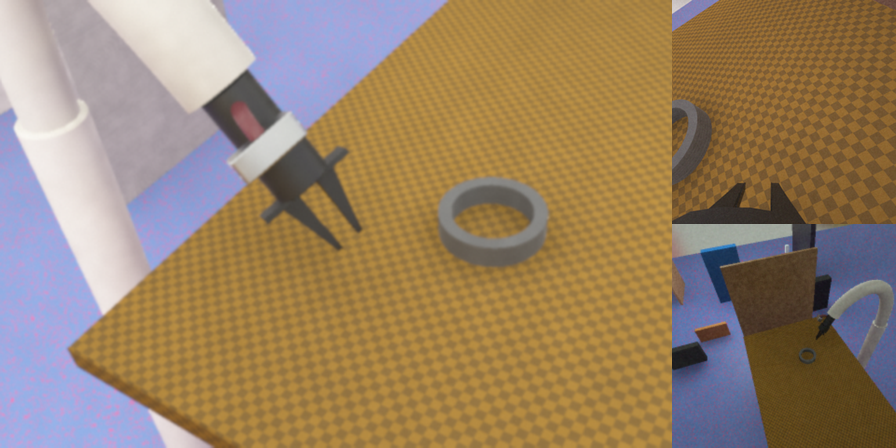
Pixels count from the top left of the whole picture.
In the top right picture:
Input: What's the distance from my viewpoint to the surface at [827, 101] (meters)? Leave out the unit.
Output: 0.153
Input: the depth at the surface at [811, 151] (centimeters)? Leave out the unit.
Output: 13.5
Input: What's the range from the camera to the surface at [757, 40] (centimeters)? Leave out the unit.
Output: 23.6
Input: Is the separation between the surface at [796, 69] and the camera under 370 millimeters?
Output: yep
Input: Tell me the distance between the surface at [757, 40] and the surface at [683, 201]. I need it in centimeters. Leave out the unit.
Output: 23.0
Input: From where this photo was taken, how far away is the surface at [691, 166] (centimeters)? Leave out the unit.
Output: 15.3
